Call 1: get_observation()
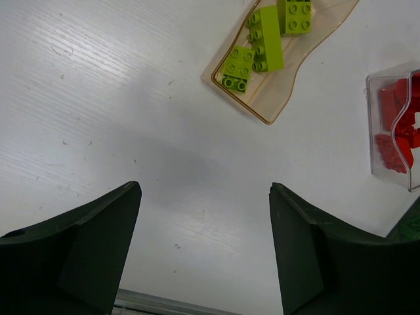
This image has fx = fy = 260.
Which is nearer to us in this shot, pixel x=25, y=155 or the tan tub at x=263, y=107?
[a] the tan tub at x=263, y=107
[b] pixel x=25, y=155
b
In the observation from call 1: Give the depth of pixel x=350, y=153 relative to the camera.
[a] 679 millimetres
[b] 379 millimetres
b
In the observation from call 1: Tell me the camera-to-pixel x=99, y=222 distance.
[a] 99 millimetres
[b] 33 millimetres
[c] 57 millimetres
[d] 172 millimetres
a
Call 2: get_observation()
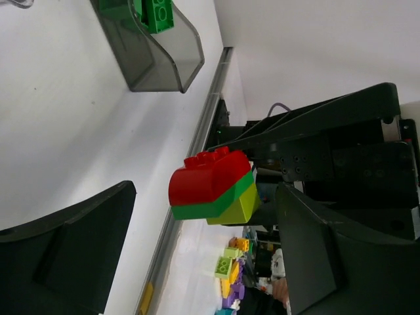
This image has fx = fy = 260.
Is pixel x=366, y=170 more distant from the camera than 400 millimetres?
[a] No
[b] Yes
a
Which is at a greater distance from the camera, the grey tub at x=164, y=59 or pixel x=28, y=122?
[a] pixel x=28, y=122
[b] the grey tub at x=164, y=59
b
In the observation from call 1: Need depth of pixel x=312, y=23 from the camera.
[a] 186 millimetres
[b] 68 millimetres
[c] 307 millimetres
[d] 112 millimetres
c
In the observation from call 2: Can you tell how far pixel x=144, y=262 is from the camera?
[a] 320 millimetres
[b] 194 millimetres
a
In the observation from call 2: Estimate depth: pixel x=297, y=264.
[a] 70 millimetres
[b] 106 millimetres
b
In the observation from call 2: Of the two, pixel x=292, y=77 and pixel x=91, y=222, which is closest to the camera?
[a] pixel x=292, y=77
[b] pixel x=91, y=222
b
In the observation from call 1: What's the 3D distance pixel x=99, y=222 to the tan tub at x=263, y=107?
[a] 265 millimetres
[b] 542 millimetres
a
